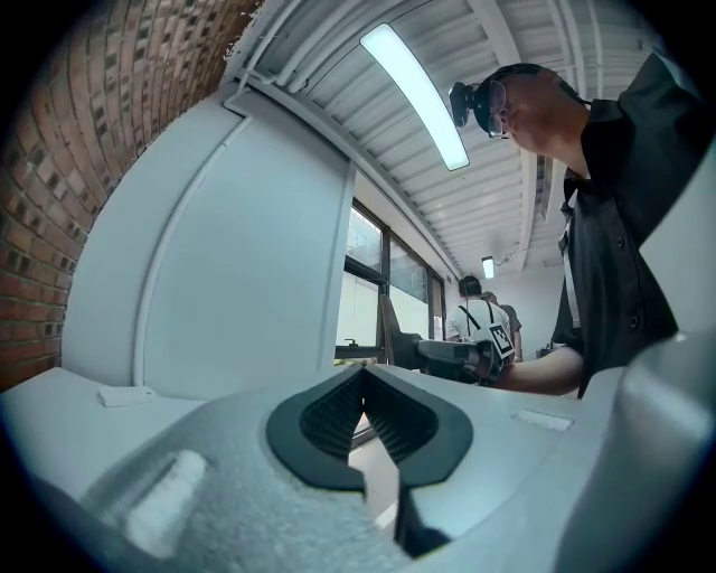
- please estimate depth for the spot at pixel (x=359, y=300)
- About 1.81 m.
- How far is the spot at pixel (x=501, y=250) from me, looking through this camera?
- It's 2.96 m away.
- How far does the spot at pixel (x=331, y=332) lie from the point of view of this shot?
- 1.02 m, roughly.
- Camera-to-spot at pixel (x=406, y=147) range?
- Its depth is about 1.48 m.
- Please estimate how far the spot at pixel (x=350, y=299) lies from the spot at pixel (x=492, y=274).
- They're about 3.40 m apart.
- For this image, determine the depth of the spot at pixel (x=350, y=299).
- It's about 1.71 m away.
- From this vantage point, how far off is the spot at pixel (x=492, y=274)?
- Around 3.19 m.
